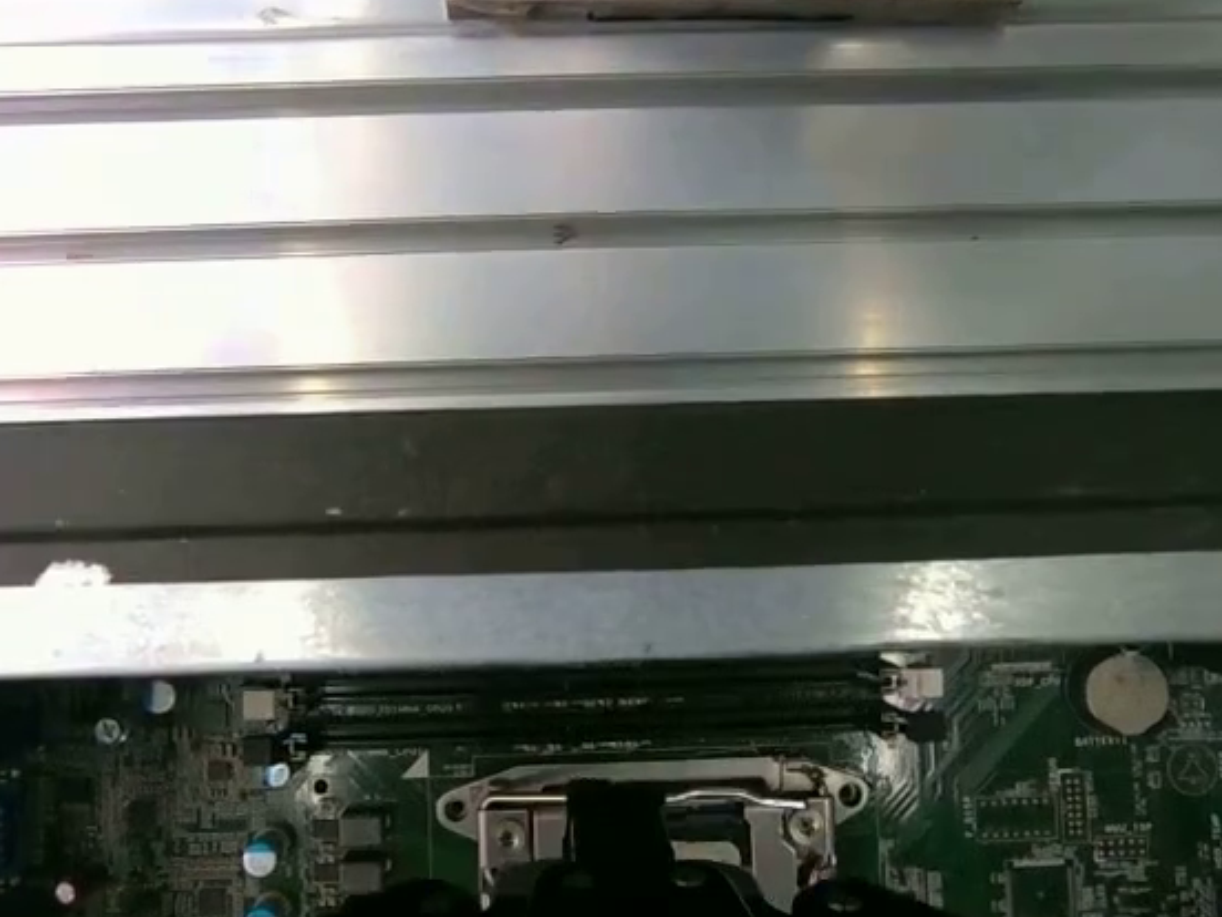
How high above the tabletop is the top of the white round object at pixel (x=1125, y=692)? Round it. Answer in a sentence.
The top of the white round object at pixel (x=1125, y=692) is 0.03 meters above the tabletop.
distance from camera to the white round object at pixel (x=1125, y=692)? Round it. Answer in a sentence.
From where the picture was taken, the white round object at pixel (x=1125, y=692) is about 0.21 meters away.
